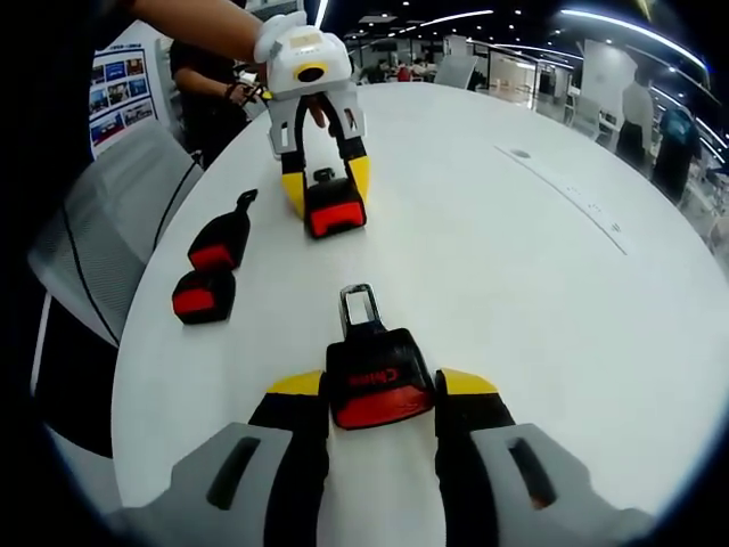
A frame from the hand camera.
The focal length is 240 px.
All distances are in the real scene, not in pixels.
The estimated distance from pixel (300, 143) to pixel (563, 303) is 27.9 cm.
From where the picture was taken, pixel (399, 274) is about 17.9 cm away.
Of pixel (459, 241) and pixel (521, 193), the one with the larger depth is pixel (521, 193).
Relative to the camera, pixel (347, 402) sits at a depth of 9.7 cm.
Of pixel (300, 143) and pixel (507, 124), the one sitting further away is pixel (507, 124).
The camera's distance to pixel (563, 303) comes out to 14.2 cm.
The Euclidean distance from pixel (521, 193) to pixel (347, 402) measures 29.2 cm.
